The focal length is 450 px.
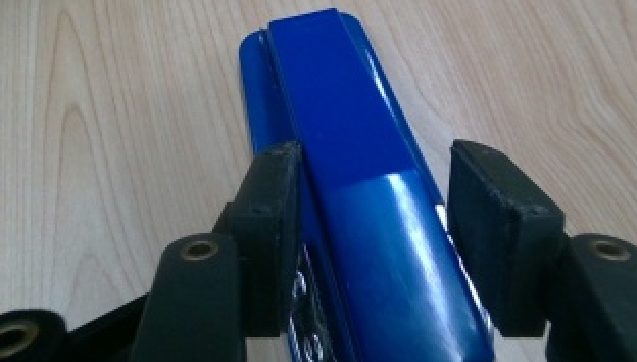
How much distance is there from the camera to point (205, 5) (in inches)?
7.37

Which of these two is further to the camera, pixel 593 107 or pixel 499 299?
pixel 593 107

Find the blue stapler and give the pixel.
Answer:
(360, 217)

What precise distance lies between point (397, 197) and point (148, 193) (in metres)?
0.091

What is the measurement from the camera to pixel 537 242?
0.228ft

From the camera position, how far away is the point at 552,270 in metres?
0.071

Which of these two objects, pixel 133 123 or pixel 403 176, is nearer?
pixel 403 176

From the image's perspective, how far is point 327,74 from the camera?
130mm

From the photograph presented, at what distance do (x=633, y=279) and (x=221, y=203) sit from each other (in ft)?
0.397

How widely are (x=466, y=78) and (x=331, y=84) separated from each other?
6.6 centimetres

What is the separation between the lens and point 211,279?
0.064 m

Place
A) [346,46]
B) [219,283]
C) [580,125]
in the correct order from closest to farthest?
[219,283], [346,46], [580,125]

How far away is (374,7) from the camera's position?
0.594 feet

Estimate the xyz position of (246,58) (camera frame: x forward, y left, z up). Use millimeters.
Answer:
(163, 27, 45)

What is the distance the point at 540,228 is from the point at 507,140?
95 mm

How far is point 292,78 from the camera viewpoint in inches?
5.11

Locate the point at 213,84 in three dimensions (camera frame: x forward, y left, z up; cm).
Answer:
(17.2, 4.0, 3.7)

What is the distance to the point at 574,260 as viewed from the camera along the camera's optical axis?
6.5 centimetres
